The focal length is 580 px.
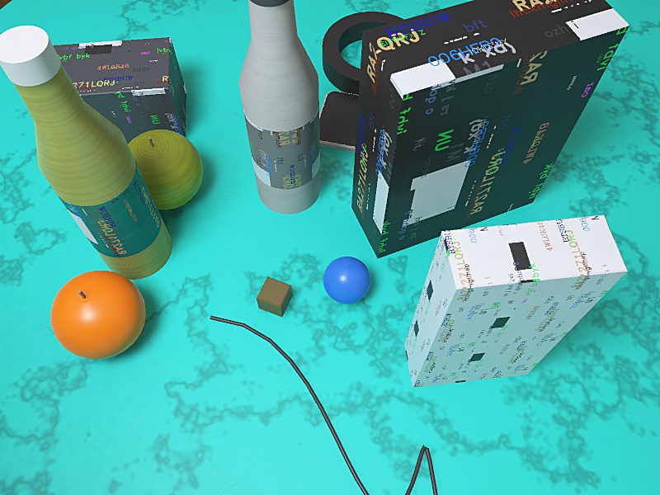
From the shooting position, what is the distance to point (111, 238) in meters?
0.446

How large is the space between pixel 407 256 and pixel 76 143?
28.5 cm

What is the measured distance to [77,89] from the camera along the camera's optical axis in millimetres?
520

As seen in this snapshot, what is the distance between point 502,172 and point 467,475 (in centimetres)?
23.7

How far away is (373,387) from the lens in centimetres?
46.0

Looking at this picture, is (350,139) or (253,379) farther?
(350,139)

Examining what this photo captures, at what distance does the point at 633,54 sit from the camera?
64.8cm

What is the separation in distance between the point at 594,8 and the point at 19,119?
1.771ft

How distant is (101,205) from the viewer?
0.409 meters

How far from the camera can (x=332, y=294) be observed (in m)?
0.474

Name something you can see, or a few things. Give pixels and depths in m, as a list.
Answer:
- box (507,297): 0.320 m
- cube (275,296): 0.475 m
- bottle (86,159): 0.377 m

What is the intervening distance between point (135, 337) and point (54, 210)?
0.174 metres

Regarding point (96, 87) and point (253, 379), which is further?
point (96, 87)

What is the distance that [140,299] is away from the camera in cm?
45.5

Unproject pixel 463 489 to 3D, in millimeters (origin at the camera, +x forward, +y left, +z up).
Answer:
(423, -97, -177)

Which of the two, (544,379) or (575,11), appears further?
(544,379)

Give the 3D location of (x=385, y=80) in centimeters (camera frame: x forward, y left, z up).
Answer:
(36.0, -3.5, 10.4)

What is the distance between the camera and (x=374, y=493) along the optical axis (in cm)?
42.1
